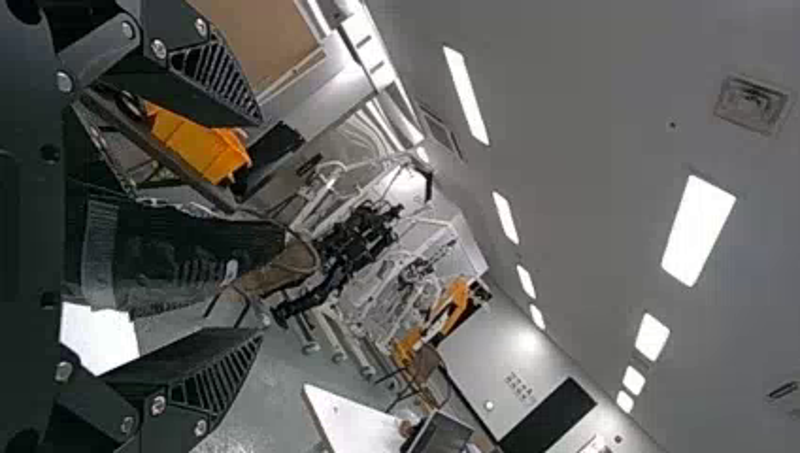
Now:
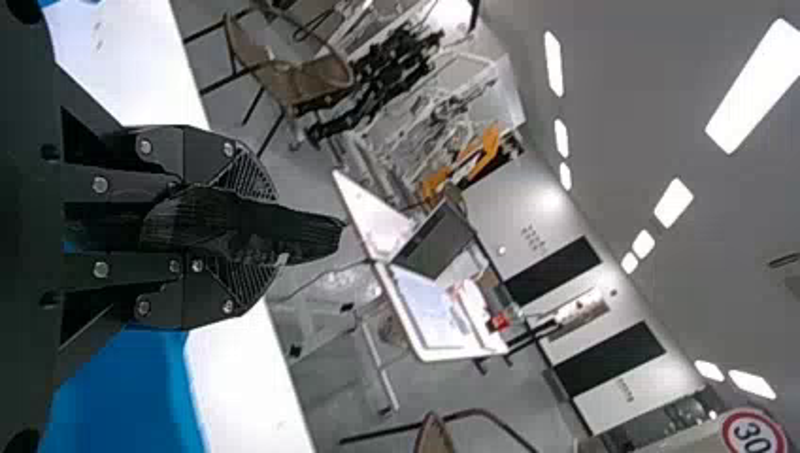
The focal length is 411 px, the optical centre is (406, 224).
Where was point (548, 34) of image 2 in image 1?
[496, 194]
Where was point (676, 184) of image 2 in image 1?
[648, 318]
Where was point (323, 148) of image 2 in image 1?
[291, 326]
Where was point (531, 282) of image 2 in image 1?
[527, 436]
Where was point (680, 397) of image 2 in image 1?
out of view
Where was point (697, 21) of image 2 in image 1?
[623, 177]
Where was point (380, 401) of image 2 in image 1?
out of view
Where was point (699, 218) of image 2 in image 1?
[678, 352]
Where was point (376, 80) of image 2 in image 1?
[342, 254]
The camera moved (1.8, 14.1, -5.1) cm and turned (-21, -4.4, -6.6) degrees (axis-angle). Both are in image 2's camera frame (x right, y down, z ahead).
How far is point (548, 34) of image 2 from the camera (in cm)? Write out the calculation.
Match in image 1: (496, 194)
Lens distortion: small
Without the rotation = (496, 194) rotated by (21, 4.4, 6.6) degrees = (553, 43)
Parallax in y = 43 - 34 = 9 px, too small to triangulate
Depth by eye ≈ 502.1 cm
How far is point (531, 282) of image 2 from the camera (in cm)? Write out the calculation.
Match in image 1: (527, 436)
Lens distortion: small
Without the rotation = (527, 436) rotated by (21, 4.4, 6.6) degrees = (532, 285)
Parallax in y = 285 - 282 = 3 px, too small to triangulate
Depth by eye ≈ 844.3 cm
